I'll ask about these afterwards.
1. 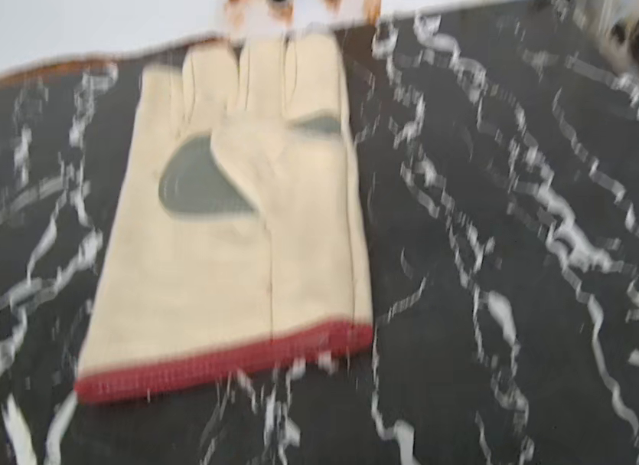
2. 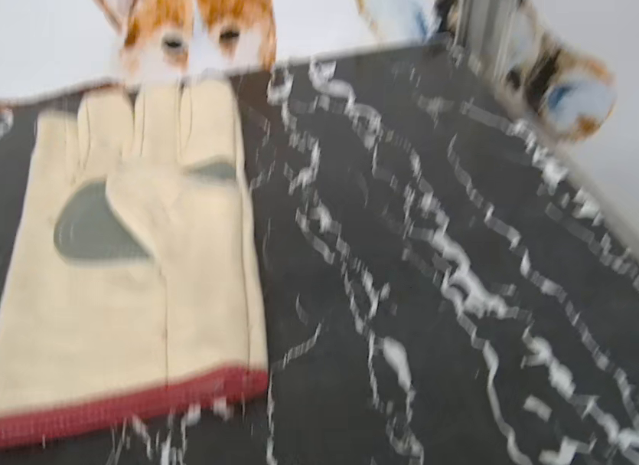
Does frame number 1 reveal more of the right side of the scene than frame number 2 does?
No.

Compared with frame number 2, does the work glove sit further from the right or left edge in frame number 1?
Left.

